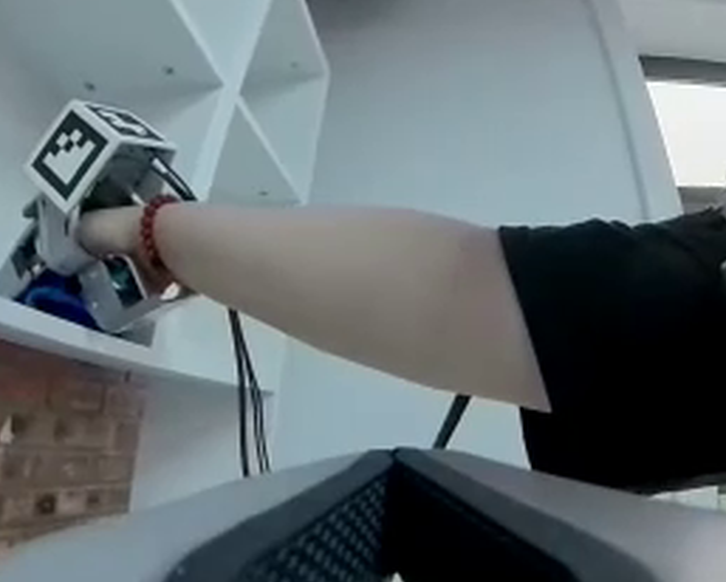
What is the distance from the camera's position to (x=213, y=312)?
69.6 centimetres

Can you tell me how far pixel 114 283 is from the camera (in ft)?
0.943

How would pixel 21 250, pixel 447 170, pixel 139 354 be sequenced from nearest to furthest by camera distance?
pixel 21 250 < pixel 139 354 < pixel 447 170

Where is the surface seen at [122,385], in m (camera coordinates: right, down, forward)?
(-0.434, 0.177, 0.722)

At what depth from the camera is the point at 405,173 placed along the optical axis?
1110mm

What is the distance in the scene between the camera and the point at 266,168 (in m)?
0.632

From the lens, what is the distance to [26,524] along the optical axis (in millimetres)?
505

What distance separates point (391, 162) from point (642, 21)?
119.6 centimetres

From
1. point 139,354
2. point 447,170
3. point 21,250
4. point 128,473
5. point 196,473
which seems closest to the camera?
point 21,250

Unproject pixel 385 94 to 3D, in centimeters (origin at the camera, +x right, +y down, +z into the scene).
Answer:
(6.6, -59.6, 121.1)

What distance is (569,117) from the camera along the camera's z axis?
1.067m

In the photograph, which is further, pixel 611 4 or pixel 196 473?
pixel 611 4

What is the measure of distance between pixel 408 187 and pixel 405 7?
780 millimetres

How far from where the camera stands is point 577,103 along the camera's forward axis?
1.075 metres

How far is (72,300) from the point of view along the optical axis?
309 millimetres

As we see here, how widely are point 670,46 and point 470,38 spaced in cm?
92.4

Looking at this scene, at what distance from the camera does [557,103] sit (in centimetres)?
108.7

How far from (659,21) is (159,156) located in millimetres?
1834

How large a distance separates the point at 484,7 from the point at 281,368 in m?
1.370

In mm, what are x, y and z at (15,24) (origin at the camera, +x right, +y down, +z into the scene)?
(-397, -288, 351)

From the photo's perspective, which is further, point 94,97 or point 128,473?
point 128,473

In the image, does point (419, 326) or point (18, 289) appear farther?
point (18, 289)

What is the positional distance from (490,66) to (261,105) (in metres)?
0.767
